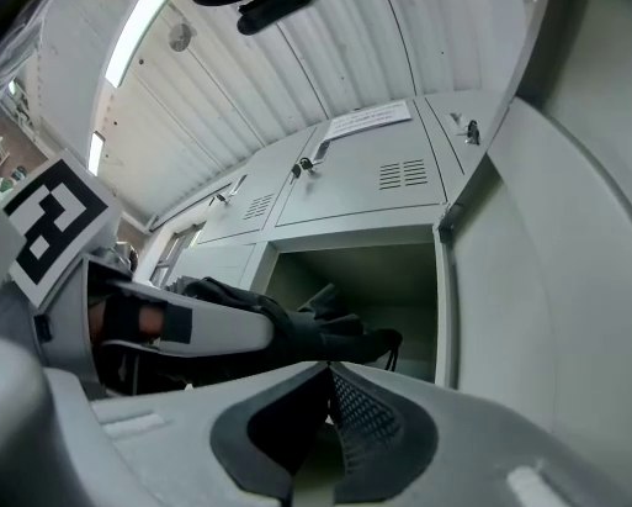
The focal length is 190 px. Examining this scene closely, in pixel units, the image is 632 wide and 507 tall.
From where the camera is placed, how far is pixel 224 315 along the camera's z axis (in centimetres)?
10.6

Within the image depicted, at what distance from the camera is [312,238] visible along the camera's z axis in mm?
265

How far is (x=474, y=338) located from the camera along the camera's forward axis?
0.098 m

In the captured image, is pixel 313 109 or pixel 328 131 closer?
pixel 328 131

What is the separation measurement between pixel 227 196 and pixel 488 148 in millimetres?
593

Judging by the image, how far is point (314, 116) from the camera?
1.397 m

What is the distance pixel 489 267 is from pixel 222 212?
552mm

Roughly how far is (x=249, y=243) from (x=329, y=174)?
0.622ft

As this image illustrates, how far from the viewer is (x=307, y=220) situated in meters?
0.285

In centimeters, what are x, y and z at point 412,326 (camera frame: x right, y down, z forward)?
(26.8, 20.2, 45.5)

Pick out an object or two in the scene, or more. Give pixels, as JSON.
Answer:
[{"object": "umbrella", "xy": [312, 331]}]

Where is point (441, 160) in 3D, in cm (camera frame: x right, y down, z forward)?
(17.7, -13.8, 22.3)

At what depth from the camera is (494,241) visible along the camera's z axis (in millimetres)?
96

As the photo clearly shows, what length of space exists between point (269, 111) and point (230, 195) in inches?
55.60

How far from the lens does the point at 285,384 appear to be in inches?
2.79

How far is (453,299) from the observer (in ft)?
0.432

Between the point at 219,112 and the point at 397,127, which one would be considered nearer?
the point at 397,127

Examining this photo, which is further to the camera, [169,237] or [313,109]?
[169,237]
